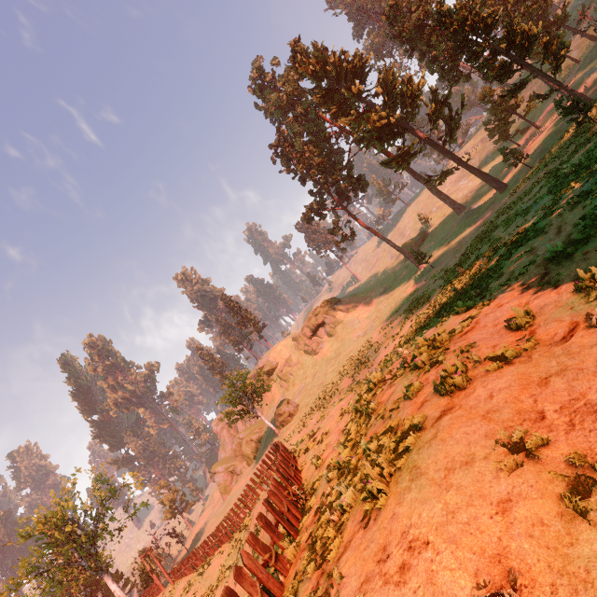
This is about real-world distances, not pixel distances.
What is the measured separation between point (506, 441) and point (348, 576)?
3.14 m

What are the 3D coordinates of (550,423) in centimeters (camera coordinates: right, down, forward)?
(367, 181, 434)

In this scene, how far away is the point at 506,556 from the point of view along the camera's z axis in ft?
10.6

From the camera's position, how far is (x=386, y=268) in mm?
66750

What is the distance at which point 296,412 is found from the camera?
40000mm

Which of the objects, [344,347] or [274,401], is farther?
[274,401]

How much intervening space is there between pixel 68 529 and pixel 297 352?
1431 inches

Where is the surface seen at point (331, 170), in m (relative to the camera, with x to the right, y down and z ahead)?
(5.00, -19.35, 45.03)

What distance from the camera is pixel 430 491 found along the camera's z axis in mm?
4414

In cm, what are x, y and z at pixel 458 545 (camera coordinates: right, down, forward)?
(192, 297, 359)

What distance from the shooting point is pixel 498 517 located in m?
3.60

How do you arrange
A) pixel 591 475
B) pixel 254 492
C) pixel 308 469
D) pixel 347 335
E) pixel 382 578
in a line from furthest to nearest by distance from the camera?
1. pixel 347 335
2. pixel 254 492
3. pixel 308 469
4. pixel 382 578
5. pixel 591 475

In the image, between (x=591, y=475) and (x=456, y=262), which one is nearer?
(x=591, y=475)

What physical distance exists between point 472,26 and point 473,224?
18827 mm

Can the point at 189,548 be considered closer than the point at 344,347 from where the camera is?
No

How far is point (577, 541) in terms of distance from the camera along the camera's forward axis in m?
3.02

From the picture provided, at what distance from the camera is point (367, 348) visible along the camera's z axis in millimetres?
33625

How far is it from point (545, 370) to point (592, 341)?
0.96 m

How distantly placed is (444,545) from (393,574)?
803mm

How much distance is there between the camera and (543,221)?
15039mm

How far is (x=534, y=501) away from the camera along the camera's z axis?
3.54 m

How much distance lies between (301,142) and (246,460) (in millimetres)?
50328

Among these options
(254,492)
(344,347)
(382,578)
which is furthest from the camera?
(344,347)
